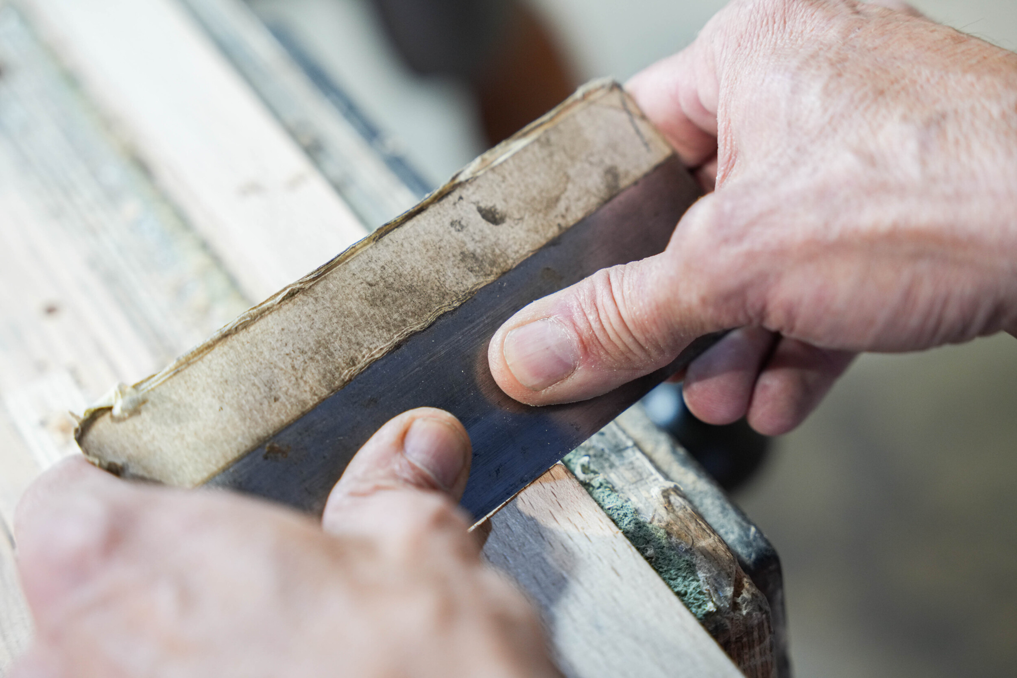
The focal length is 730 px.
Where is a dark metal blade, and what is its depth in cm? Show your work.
Location: (470, 376)
Edges: (271, 498), (698, 193)
Apparent span = sqrt((698 - 271)**2 + (498 - 193)**2) = 525 px
True span ~ 12.0 cm
Distance from the camera = focal length * true span / apparent span = 730 * 12.0 / 525 = 16.7 cm
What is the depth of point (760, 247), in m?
0.153
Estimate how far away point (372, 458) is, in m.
0.147
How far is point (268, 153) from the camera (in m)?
0.234
